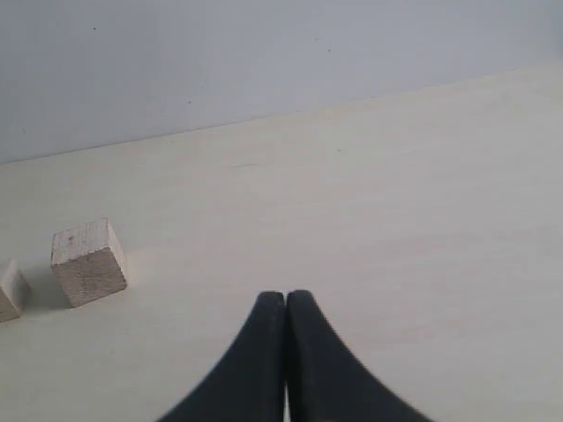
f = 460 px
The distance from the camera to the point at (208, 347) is 0.344m.
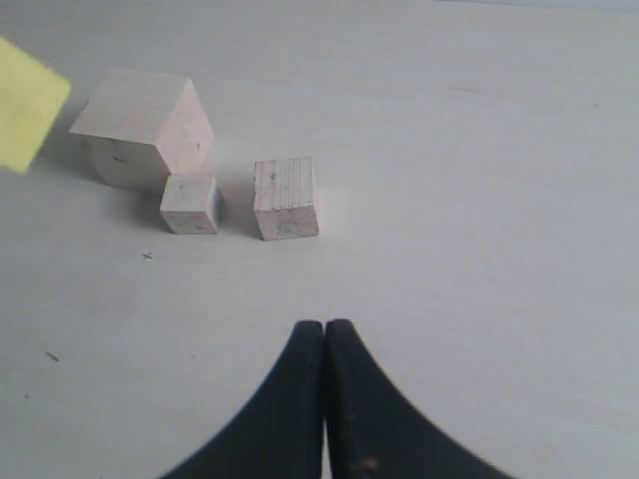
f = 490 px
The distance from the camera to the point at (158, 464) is 0.345m.
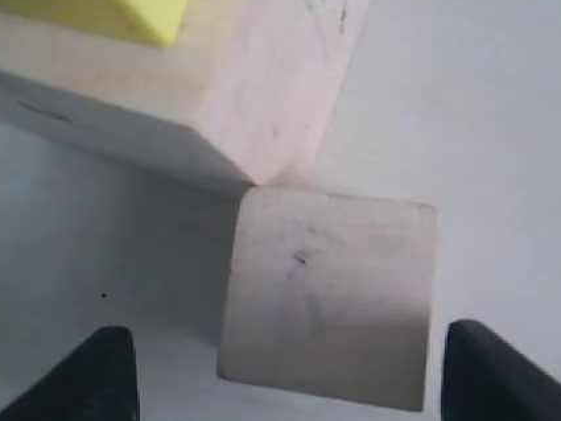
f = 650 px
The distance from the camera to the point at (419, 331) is 0.120m.
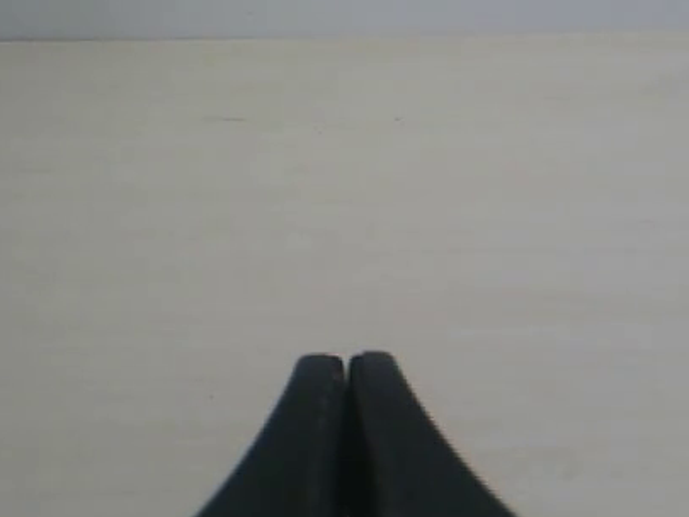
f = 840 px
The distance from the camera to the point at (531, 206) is 0.476m.
